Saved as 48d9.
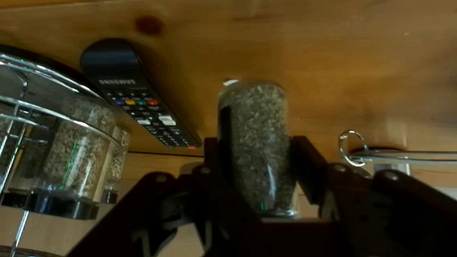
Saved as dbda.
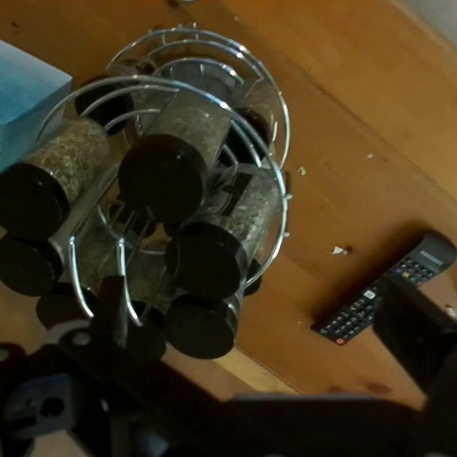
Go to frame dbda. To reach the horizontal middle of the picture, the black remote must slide left.
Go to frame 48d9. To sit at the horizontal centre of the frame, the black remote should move right.
